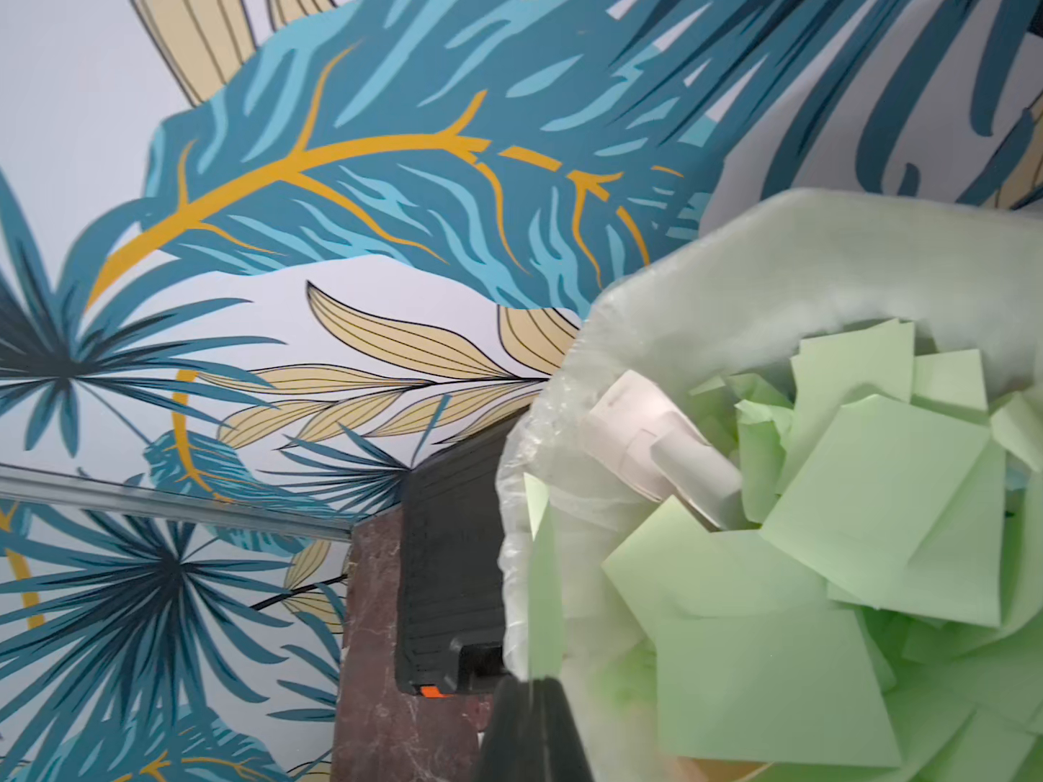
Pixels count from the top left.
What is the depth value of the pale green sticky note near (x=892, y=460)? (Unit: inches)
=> 7.9
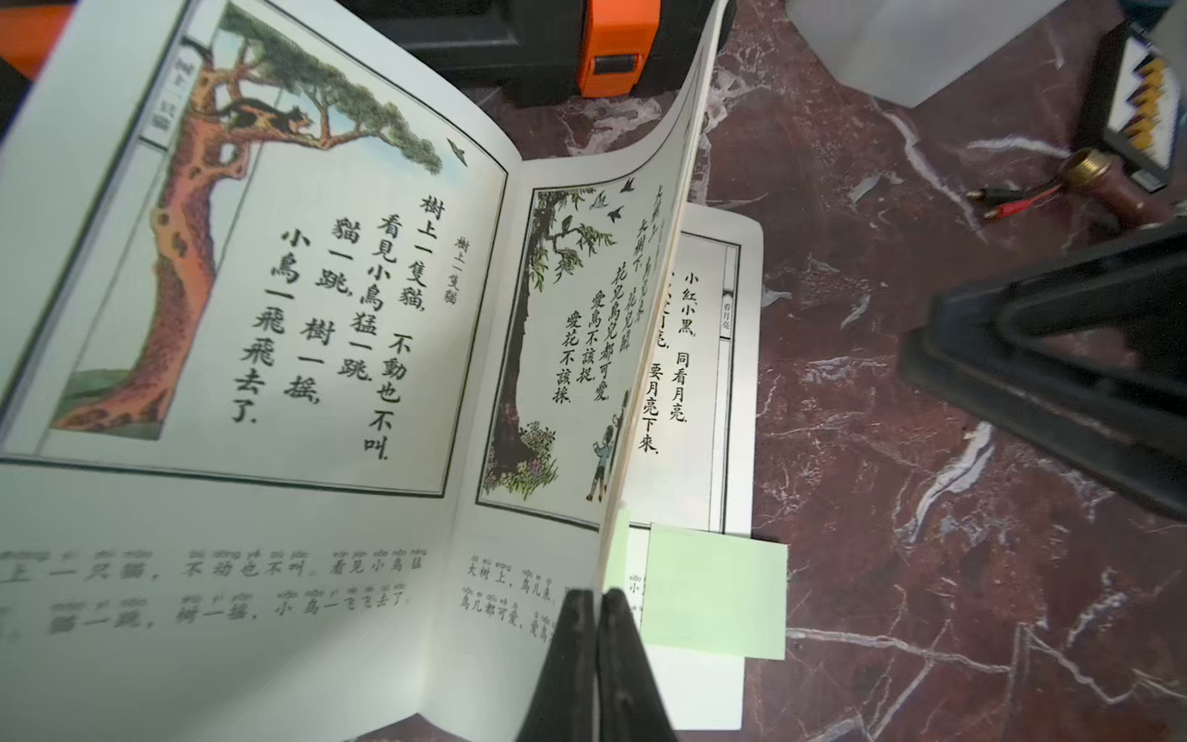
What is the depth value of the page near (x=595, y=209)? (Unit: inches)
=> 8.1
